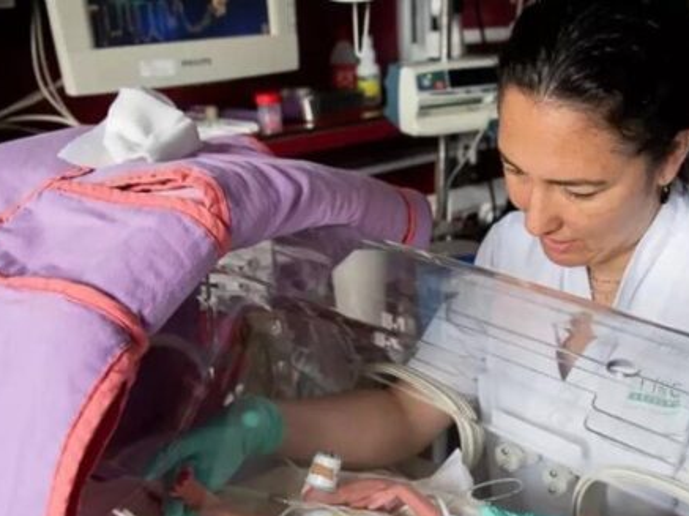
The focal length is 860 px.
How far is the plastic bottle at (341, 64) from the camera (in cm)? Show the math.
Endpoints: (343, 39), (343, 89)
Real size ≈ 11.4 cm
Size in the image = 89 − 39 = 50 px
Depth = focal length × real size / size in the image = 860 × 11.4 / 50 = 196.1 cm
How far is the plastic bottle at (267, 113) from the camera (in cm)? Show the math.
Endpoints: (266, 90), (272, 135)
Real size ≈ 8.7 cm
Size in the image = √((272 − 266)² + (135 − 90)²) = 45 px
Depth = focal length × real size / size in the image = 860 × 8.7 / 45 = 166.3 cm
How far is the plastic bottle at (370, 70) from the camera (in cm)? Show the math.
Endpoints: (365, 35), (370, 105)
Real size ≈ 15.6 cm
Size in the image = √((370 − 365)² + (105 − 35)²) = 70 px
Depth = focal length × real size / size in the image = 860 × 15.6 / 70 = 191.7 cm
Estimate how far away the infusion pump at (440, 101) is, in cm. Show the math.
Endpoints: (385, 103), (496, 93)
Real size ≈ 24.5 cm
Size in the image = √((496 − 385)² + (103 − 93)²) = 111 px
Depth = focal length × real size / size in the image = 860 × 24.5 / 111 = 189.8 cm
